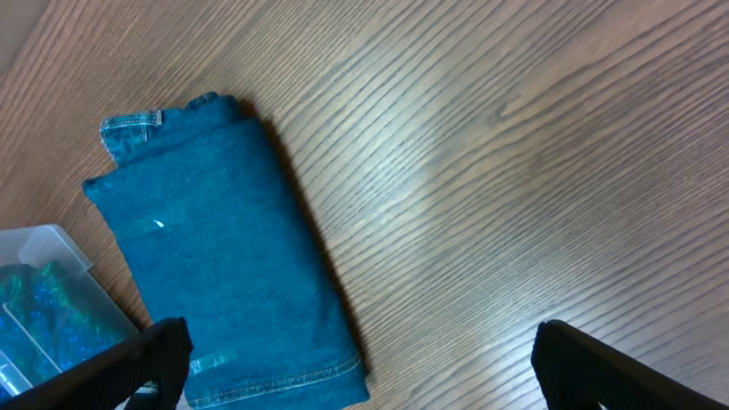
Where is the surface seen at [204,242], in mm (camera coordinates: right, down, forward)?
(-137, 34, 323)

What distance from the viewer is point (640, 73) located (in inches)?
10.85

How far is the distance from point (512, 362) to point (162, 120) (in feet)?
1.235

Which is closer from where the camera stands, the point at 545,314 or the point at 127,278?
the point at 545,314

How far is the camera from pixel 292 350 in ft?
1.111

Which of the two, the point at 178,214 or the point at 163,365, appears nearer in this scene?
the point at 163,365

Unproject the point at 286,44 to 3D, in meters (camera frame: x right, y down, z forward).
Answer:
(-0.067, -0.142, 0.331)

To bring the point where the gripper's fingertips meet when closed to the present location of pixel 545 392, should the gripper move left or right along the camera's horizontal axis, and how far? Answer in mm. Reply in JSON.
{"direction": "right", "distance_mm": 45}

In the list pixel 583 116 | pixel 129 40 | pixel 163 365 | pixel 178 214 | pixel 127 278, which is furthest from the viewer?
pixel 127 278

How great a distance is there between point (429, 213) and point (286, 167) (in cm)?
14.1

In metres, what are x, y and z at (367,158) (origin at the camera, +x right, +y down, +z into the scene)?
(0.006, -0.040, 0.334)

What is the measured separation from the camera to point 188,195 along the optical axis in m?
0.310

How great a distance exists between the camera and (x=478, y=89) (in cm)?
30.3

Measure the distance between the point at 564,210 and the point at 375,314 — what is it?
0.639 ft

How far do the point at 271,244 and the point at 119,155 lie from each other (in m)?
0.150

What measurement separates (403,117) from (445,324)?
19.4 cm

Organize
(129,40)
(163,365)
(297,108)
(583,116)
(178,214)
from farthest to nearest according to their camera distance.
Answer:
(129,40), (297,108), (178,214), (583,116), (163,365)

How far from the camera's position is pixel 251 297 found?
1.088 ft

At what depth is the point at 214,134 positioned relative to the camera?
29.6 centimetres

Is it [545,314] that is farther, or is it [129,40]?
[129,40]

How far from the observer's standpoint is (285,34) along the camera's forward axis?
1.080 ft

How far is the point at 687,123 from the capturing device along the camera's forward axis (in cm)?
27.5

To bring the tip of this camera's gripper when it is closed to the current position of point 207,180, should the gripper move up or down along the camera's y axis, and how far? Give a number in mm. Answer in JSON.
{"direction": "up", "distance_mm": 54}

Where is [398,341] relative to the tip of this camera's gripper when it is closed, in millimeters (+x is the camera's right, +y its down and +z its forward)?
(36, 100, 267)

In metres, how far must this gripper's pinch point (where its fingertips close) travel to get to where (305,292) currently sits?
0.245

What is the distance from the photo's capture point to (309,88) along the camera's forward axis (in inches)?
13.14

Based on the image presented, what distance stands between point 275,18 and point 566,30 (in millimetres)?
242
